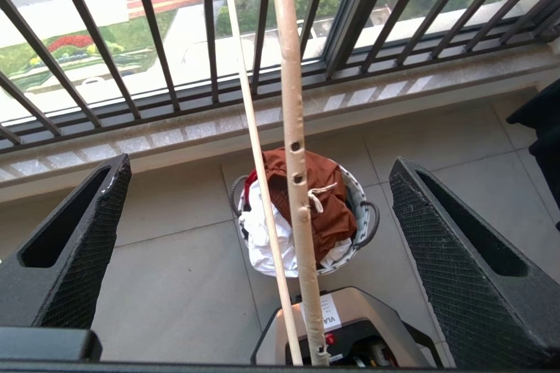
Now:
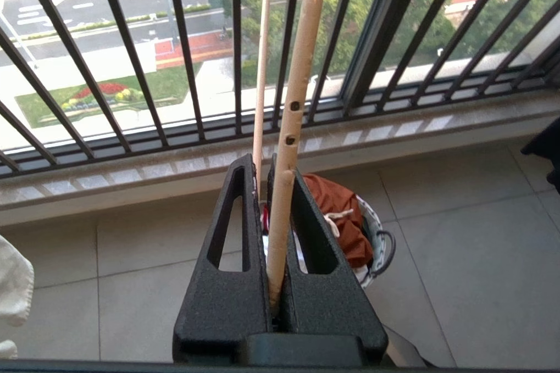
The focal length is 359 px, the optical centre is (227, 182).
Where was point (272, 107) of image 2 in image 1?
[251, 72]
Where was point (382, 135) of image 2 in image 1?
[365, 99]
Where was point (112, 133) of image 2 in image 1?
[77, 108]
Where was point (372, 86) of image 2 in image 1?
[357, 45]
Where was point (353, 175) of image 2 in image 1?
[336, 138]
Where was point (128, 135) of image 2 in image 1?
[95, 108]
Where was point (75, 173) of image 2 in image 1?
[42, 152]
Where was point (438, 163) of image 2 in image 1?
[421, 123]
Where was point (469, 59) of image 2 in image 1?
[462, 10]
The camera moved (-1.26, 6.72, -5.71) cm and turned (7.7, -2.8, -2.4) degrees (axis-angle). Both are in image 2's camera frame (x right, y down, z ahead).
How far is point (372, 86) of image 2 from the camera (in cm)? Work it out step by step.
Same point in image 1: (357, 45)
Lens distortion: small
With the camera's turn undone = (357, 45) rotated by (-7.7, 2.8, 2.4) degrees = (376, 102)
Parallax in y = 102 - 86 = 16 px
Pixels from centre = 102 - 182 = -80 px
Depth = (focal length * move down - pixels from centre * move ahead) / parallax = (359 * 6.72 - (-80) * (-5.71)) / 16 = (2412.48 - 456.8) / 16 = 1955.68 / 16 = 122.2 cm
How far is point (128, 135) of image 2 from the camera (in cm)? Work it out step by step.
Same point in image 1: (95, 108)
Lens distortion: small
With the camera's turn undone = (95, 108) rotated by (-7.7, 2.8, 2.4) degrees = (119, 153)
Parallax in y = 153 - 135 = 18 px
Pixels from centre = 153 - 182 = -29 px
Depth = (focal length * move down - pixels from centre * move ahead) / parallax = (359 * 6.72 - (-29) * (-5.71)) / 18 = (2412.48 - 165.59) / 18 = 2246.89 / 18 = 124.8 cm
